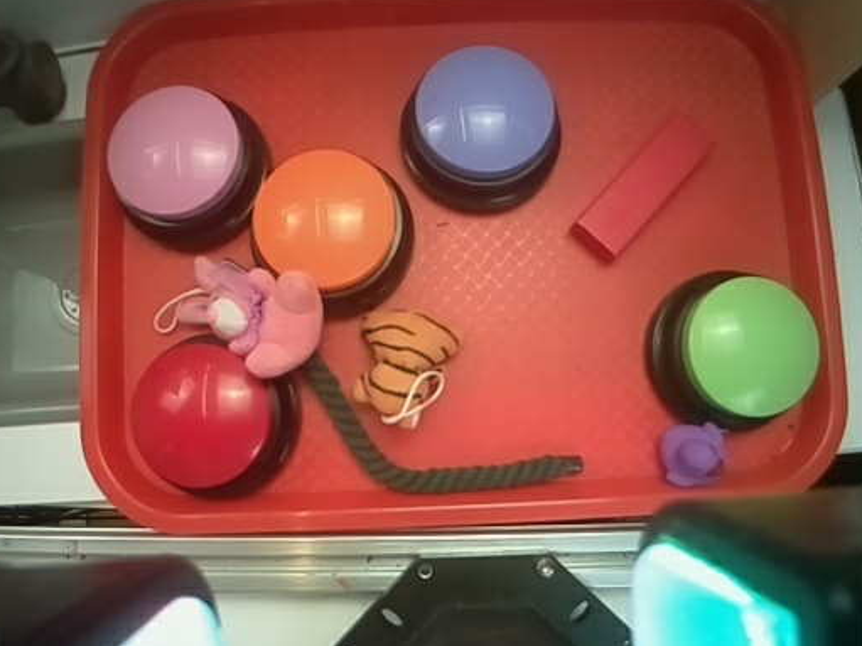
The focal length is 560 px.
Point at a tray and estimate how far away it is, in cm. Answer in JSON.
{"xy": [323, 63], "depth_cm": 32.2}
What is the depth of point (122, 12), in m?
0.322
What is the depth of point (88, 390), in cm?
30.2
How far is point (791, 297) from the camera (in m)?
0.278
